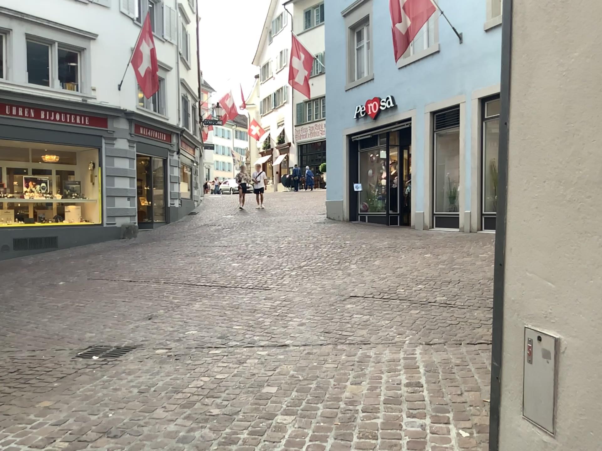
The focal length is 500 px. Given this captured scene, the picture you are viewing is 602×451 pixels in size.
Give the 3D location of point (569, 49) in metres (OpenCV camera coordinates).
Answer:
(0.79, -0.51, 1.44)

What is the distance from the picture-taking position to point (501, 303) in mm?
1711

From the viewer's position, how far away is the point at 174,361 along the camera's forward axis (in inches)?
155

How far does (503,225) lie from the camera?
1713mm

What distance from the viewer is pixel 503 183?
1.70 m

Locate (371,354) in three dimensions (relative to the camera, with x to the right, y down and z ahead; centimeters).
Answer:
(57, 97, 373)

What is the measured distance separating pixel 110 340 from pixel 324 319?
207cm

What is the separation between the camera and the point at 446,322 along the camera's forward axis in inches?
177

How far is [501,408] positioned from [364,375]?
166 centimetres

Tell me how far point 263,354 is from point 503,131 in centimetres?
282

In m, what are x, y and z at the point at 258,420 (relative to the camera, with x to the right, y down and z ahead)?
(-0.20, 1.05, 2.70)

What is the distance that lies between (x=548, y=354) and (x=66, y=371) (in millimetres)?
3496

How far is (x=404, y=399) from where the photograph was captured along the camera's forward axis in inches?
113

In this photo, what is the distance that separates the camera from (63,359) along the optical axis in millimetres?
4176

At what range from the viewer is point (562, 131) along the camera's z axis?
57.5 inches

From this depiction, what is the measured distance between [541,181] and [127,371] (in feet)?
10.6

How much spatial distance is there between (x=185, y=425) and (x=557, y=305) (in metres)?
2.00

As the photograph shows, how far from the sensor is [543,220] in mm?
1532
